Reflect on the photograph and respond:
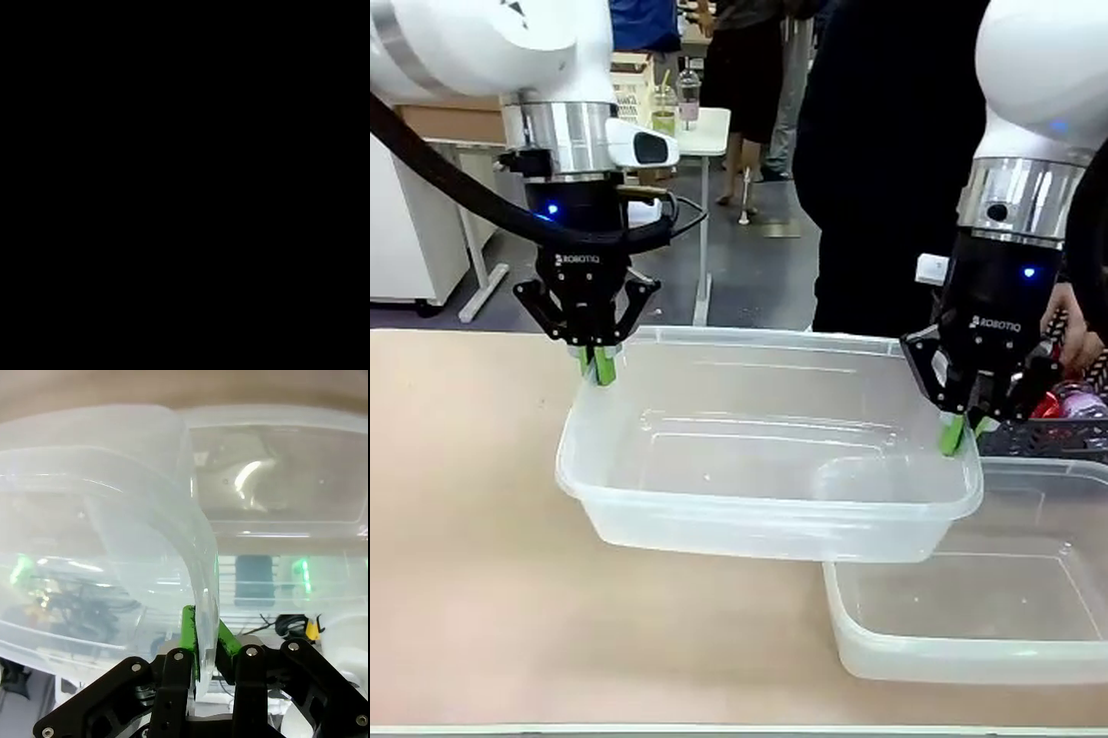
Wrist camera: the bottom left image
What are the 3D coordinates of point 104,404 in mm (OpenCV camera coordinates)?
(-82, -151, 247)

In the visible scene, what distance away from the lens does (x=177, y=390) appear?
0.230 m

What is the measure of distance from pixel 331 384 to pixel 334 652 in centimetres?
37.6

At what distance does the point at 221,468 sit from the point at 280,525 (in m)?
0.105

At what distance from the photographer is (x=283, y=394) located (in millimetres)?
216

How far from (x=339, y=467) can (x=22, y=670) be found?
3.442m

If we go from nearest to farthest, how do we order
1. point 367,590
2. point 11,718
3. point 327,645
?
point 367,590, point 327,645, point 11,718

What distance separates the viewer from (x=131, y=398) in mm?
241

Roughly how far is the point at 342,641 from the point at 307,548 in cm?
16.9

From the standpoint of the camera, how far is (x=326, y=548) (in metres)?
0.339

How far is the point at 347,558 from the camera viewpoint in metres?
0.338

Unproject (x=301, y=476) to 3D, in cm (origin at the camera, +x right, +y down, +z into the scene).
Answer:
(12.5, -8.4, 27.5)

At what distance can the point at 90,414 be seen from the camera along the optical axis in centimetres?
25.2

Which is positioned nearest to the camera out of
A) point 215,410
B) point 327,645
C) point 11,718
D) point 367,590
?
point 215,410

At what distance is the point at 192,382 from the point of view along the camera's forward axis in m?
0.223

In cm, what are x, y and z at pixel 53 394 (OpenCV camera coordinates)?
(-14.0, -17.0, 23.9)

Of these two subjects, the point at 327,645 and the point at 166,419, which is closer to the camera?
the point at 166,419

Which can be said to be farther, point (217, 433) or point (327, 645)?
point (327, 645)

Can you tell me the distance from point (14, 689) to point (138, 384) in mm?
3492

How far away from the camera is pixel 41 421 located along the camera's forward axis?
26.0cm

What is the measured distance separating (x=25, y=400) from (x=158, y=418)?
0.524 ft

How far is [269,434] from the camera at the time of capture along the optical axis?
248 mm
